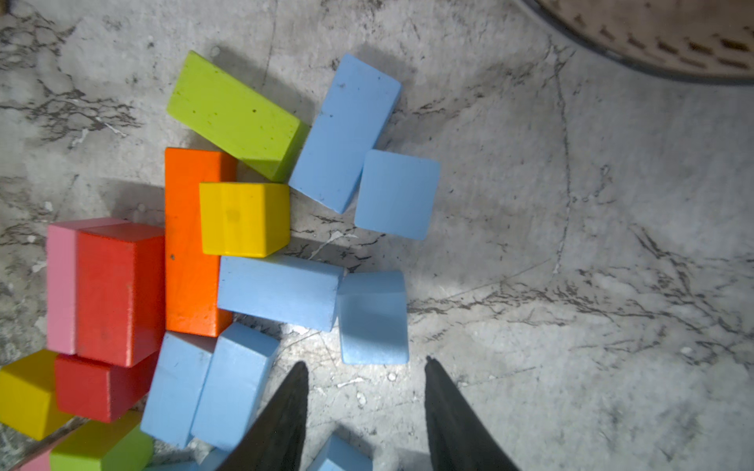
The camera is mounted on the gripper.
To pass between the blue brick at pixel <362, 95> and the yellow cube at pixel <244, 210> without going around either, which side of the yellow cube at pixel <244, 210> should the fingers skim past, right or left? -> right
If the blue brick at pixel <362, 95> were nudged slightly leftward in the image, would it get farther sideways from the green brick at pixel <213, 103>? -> no
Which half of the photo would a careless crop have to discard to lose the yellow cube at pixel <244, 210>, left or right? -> left
